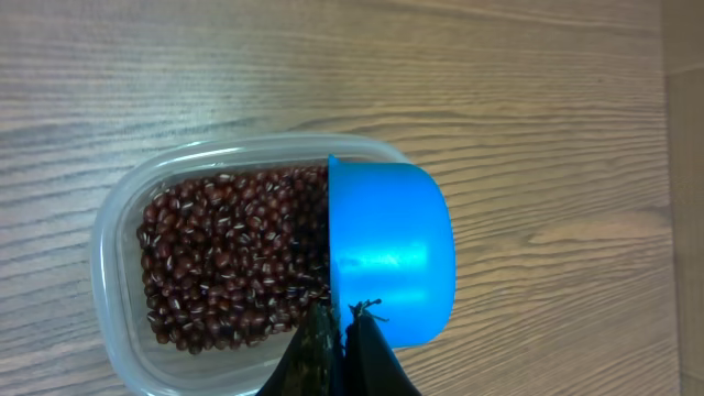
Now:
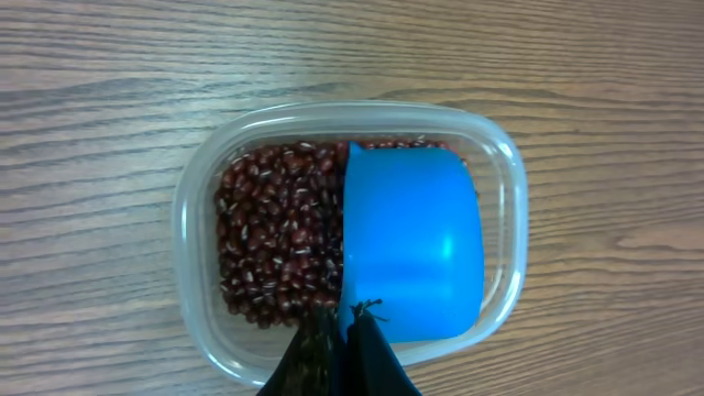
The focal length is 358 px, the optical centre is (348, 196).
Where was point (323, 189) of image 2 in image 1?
[247, 216]
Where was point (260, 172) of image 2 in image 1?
[181, 205]
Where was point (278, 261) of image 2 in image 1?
[205, 286]
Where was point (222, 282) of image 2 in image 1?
[149, 313]
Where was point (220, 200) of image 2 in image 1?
[143, 235]
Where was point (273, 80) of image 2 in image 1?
[194, 118]
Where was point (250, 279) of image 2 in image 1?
[177, 307]
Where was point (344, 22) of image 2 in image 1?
[259, 62]
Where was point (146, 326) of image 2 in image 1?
[75, 369]
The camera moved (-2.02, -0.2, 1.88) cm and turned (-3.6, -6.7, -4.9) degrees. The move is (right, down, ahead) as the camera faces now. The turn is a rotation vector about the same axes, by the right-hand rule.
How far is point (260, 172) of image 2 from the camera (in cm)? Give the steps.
In image 1: (181, 205)
Lens distortion: small
With the camera's turn undone = (181, 205) rotated by (3.6, 6.7, 4.9) degrees = (230, 171)
Shift in x = 230 - 260 = -30 px
Pixels from centre = 230 - 348 = -118 px
Depth = (focal length · move right - pixels from centre · move ahead) / shift = (358 · (-2.02) - (-118) · 1.88) / (-30) = (-723.16 - (-221.84)) / (-30) = -501.32 / (-30) = 16.7 cm
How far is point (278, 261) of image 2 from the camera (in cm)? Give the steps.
In image 1: (205, 286)
Lens distortion: small
With the camera's turn undone = (205, 286) rotated by (3.6, 6.7, 4.9) degrees = (247, 249)
Shift in x = 247 - 278 = -31 px
Pixels from centre = 247 - 348 = -101 px
Depth = (focal length · move right - pixels from centre · move ahead) / shift = (358 · (-2.02) - (-101) · 1.88) / (-31) = (-723.16 - (-189.88)) / (-31) = -533.28 / (-31) = 17.2 cm
